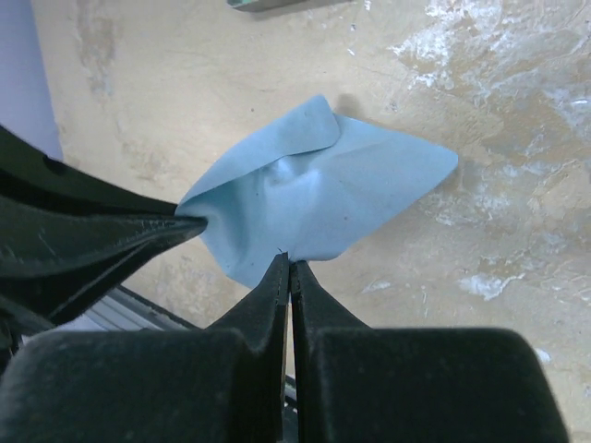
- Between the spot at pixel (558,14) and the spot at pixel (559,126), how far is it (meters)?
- approx. 0.049 meters
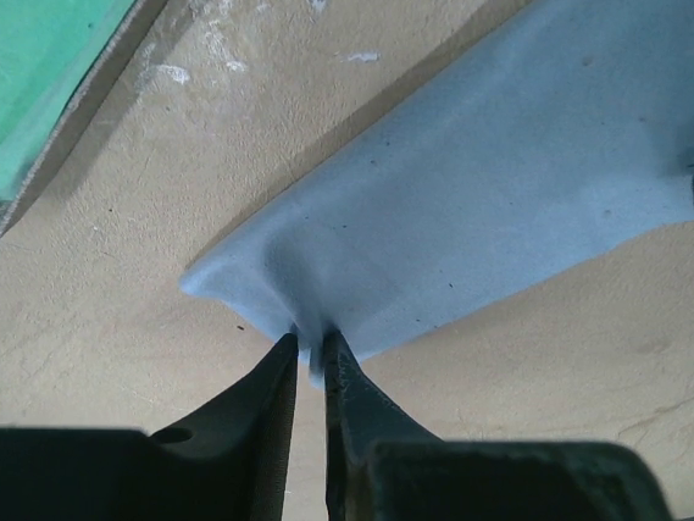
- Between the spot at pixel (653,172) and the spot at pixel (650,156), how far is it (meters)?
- approx. 0.004 meters
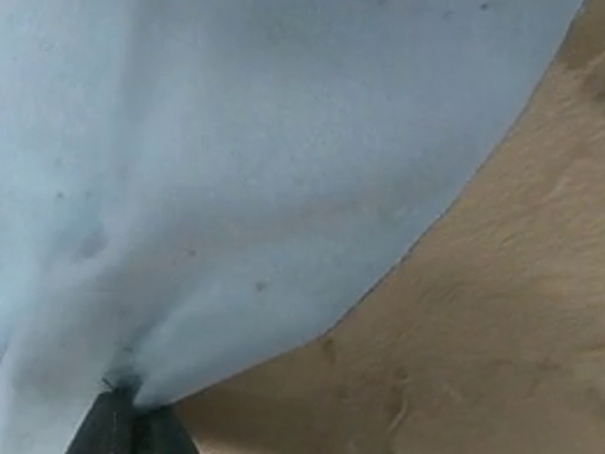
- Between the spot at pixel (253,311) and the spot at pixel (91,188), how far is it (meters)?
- approx. 0.028 meters
